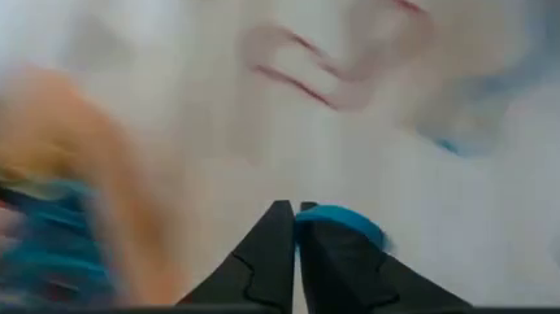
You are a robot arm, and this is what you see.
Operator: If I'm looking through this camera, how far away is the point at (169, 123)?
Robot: About 29.4cm.
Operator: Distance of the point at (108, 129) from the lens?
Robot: Maybe 29.9cm.
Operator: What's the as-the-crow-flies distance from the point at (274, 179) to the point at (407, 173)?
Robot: Best guess: 7.7cm.
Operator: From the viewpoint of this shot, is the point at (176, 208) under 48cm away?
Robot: Yes.
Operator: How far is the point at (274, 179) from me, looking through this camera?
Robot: Close to 26.0cm.
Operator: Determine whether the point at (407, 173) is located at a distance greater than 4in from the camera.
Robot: Yes.
